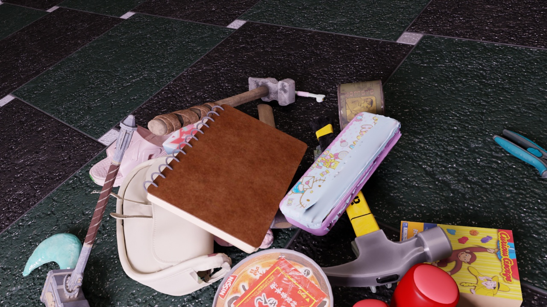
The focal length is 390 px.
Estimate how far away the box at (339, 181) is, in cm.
54.6
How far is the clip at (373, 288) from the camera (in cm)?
51.2
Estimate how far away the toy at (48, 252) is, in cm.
64.1
